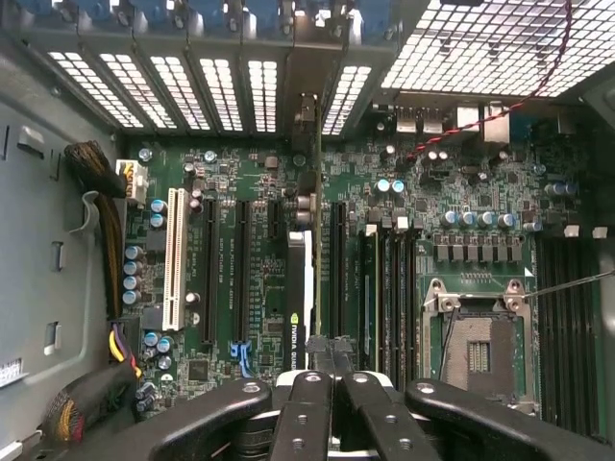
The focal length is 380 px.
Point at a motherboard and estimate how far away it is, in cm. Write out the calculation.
Pixel: (419, 274)
Endpoints: (125, 273), (537, 269)
Apparent size = sqrt((537 - 125)**2 + (273 - 269)**2) = 412 px
Real size ~ 27.3 cm
Distance from the camera = focal length * real size / apparent size = 380 * 27.3 / 412 = 25.2 cm
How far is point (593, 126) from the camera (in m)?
0.262
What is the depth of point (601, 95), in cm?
21.4
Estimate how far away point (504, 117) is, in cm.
23.7
